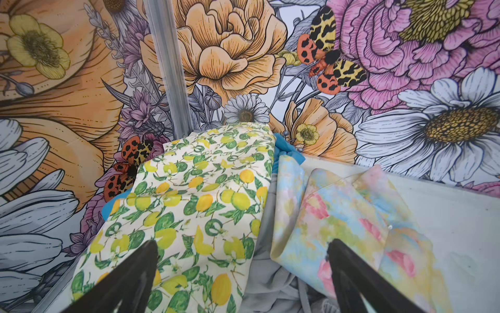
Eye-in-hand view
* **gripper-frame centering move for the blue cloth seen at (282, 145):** 9.1 cm to the right, then 7.9 cm down.
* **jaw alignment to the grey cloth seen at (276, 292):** 4.0 cm to the right, then 14.2 cm down.
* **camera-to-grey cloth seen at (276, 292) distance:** 20.4 cm.
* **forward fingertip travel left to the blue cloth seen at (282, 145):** 29.8 cm.
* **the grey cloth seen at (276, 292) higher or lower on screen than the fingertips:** Lower.
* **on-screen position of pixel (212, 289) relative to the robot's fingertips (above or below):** Below.
